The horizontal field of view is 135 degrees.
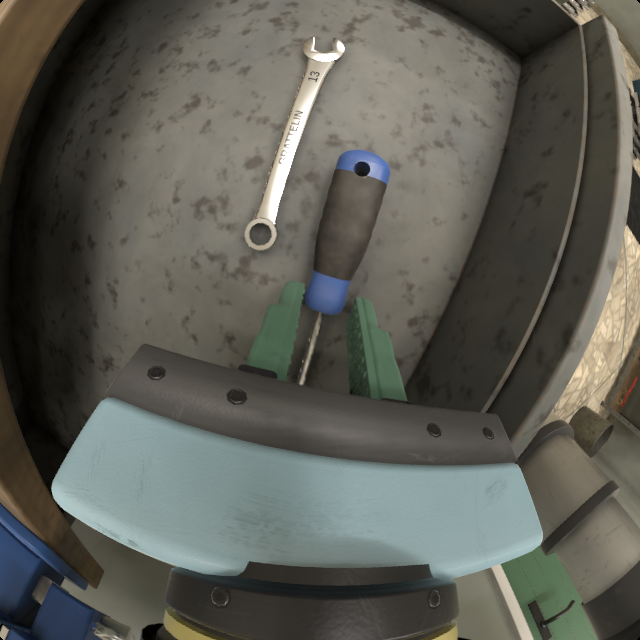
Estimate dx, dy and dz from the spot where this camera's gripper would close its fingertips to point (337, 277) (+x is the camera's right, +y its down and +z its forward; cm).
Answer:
(0.7, -1.6, 0.3)

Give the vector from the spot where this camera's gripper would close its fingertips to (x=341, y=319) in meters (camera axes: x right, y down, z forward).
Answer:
(0.012, 0.008, 0.038)

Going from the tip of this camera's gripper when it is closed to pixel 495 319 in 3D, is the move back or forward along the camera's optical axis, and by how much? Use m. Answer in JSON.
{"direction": "back", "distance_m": 0.019}

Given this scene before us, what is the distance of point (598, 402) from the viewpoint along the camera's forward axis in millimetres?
1274

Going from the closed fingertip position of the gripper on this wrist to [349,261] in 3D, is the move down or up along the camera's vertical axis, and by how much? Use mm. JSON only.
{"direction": "up", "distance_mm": 25}

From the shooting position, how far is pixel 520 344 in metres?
0.110

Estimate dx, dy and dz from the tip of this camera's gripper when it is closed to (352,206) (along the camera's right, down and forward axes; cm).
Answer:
(1.4, -5.3, -1.5)

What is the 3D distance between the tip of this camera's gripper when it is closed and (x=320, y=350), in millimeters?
55

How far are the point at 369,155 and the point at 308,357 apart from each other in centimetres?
13.4

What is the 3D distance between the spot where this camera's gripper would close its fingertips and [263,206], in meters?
0.075

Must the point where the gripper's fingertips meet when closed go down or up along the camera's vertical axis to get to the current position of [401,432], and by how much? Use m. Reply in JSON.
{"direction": "down", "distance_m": 0.036}

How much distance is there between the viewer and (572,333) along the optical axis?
0.271 feet

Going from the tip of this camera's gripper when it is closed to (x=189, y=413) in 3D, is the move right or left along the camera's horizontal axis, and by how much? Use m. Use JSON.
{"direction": "left", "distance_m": 0.031}

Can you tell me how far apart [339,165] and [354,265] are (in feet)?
0.192

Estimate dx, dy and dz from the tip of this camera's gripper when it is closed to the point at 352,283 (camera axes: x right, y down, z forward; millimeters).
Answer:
(19, -16, 31)

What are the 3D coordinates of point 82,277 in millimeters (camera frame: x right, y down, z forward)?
(-207, -37, 171)

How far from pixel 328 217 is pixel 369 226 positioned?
2.3 centimetres

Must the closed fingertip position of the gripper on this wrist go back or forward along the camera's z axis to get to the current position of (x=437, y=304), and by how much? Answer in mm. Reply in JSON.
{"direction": "forward", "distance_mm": 38}

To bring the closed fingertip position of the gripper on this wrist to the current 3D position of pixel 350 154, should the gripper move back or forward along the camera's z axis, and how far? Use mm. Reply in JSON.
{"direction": "back", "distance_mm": 23}

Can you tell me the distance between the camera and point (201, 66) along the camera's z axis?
4.95 inches
